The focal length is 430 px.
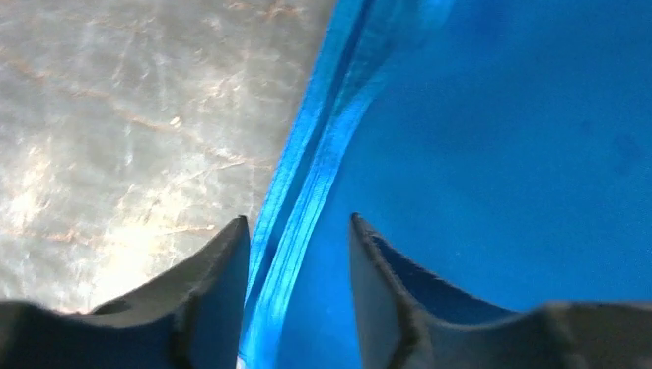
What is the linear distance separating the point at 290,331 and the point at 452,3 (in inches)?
6.78

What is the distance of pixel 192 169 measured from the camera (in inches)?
7.83

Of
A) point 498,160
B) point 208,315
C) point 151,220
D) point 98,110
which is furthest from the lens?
point 151,220

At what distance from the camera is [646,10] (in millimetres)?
137

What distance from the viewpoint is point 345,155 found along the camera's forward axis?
18.0 centimetres

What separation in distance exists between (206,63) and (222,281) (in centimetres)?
11.1

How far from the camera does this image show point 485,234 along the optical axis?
184 mm

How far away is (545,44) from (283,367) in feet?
0.654

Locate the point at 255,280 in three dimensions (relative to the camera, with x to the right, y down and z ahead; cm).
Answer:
(-3.5, 4.8, 21.4)

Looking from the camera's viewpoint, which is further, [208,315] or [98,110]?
[98,110]

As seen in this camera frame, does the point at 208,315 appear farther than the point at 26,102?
No

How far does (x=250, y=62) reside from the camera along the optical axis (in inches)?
6.68

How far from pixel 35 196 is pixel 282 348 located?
0.160 metres

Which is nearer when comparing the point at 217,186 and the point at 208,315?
the point at 208,315

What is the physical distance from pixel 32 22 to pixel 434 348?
21.1 centimetres

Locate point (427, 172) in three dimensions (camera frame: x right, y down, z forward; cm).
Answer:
(4.1, -0.5, 17.6)

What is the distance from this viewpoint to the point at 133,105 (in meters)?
0.189

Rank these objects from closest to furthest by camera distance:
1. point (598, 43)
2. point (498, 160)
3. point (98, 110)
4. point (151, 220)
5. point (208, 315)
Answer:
point (208, 315), point (598, 43), point (498, 160), point (98, 110), point (151, 220)

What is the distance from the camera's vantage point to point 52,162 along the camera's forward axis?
8.39 inches

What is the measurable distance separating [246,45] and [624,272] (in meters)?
0.180

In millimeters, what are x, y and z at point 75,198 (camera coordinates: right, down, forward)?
(-135, 8, 222)

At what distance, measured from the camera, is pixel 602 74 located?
148 mm

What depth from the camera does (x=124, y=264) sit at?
23.7cm
